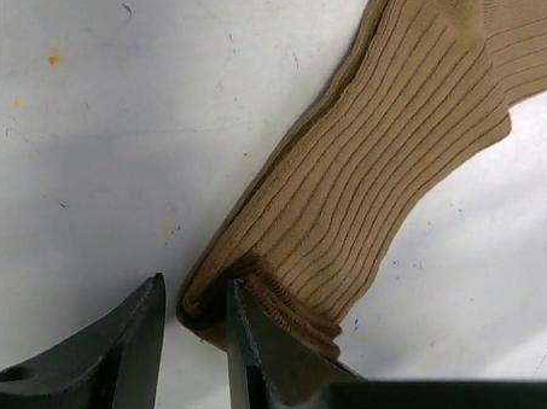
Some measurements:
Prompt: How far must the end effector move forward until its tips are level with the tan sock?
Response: 87 millimeters along the approach axis.

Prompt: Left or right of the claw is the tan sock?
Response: The answer is right.

